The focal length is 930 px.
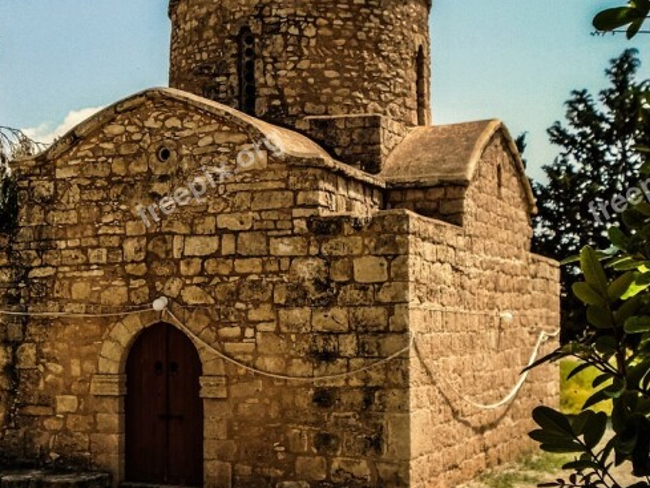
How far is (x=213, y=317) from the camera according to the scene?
9.29 meters

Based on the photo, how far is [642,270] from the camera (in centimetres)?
232

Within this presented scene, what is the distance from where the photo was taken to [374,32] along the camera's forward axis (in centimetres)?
1232

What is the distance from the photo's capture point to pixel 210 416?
920 cm

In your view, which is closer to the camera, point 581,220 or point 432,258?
point 432,258

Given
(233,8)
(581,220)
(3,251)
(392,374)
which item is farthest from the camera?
(581,220)

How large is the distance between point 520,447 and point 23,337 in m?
6.56

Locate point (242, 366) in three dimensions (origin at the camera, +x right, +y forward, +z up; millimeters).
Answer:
(-816, 9141, -1208)

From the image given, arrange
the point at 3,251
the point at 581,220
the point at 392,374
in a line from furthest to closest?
1. the point at 581,220
2. the point at 3,251
3. the point at 392,374

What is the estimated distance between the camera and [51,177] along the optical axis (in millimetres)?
10109

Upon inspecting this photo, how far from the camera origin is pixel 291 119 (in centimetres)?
1187

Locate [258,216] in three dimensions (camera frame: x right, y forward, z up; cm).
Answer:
(-66, 920, 28)

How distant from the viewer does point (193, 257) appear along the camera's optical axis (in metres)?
9.41

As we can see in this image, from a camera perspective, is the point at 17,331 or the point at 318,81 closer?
the point at 17,331

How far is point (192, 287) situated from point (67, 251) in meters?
1.62

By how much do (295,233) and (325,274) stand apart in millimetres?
504

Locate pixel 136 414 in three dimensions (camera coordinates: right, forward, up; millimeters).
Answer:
(-2004, 9745, -1808)

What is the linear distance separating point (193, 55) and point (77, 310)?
4.27m

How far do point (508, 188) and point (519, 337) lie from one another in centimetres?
196

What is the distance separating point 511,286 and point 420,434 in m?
3.85

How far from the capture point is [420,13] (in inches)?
516

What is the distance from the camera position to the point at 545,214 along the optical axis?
78.3 feet

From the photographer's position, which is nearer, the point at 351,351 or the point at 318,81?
the point at 351,351
